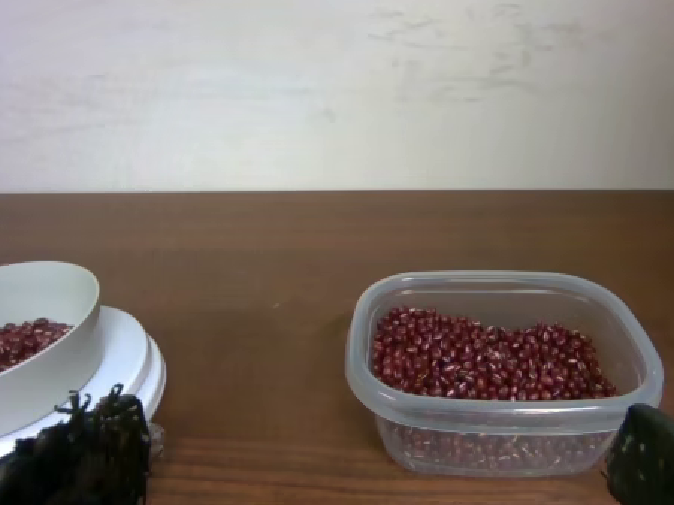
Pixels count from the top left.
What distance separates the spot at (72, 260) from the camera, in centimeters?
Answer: About 52.4 centimeters
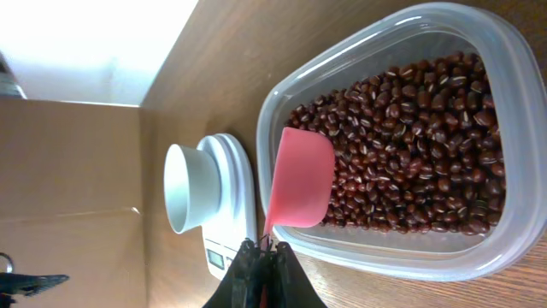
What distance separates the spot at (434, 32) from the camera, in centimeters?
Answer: About 12.0 centimeters
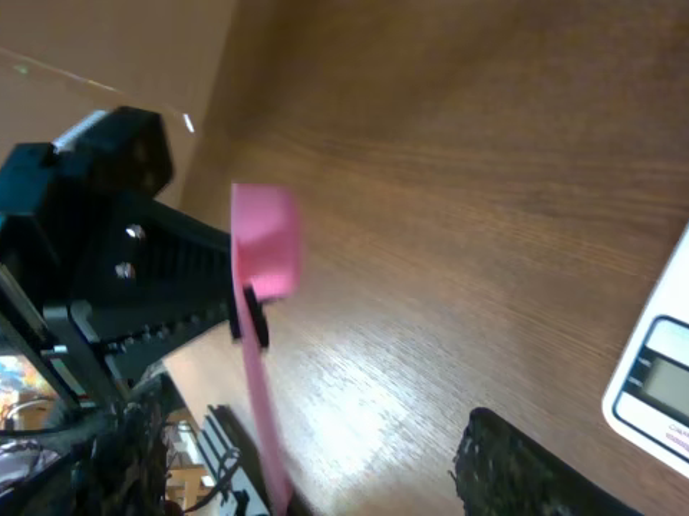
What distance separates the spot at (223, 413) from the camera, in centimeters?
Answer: About 56.7 centimeters
